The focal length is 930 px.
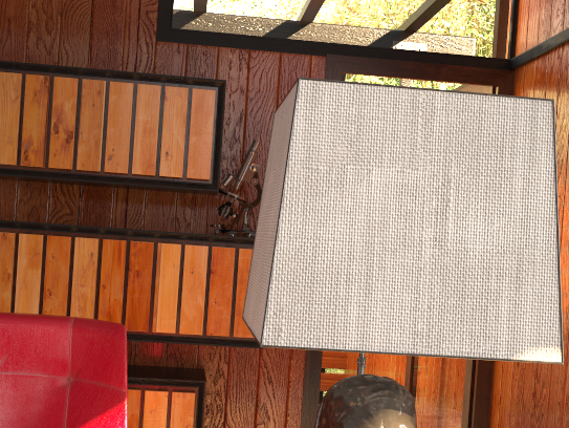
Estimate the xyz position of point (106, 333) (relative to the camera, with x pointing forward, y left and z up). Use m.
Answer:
(2.38, 0.46, -0.31)

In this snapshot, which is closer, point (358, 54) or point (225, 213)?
point (225, 213)

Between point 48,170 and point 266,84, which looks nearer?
point 48,170

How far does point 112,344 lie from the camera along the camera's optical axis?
2.36 m

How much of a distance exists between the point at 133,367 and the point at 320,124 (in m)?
2.65

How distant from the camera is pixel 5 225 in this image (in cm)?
319

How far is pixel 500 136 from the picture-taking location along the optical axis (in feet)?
3.19

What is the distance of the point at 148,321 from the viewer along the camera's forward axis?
321 centimetres

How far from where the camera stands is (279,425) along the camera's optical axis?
140 inches

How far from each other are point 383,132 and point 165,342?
2389 millimetres

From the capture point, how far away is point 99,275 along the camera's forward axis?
3.22 meters

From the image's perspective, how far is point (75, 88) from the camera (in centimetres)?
320

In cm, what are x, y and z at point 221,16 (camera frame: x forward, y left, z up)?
(360, 24, 75)

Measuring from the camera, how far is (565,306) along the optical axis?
300 centimetres

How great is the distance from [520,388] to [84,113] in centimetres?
182

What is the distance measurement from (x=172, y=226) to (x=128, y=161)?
0.41m

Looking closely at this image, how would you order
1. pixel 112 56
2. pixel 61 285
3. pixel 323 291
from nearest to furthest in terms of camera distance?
pixel 323 291 → pixel 61 285 → pixel 112 56

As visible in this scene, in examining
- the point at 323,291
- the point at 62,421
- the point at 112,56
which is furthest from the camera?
the point at 112,56

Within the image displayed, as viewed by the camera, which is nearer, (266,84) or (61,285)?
(61,285)

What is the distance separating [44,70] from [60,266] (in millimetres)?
674

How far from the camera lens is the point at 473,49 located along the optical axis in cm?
370

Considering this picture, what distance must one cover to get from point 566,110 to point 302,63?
40.2 inches

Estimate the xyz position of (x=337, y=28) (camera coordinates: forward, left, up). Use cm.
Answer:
(364, -21, 72)
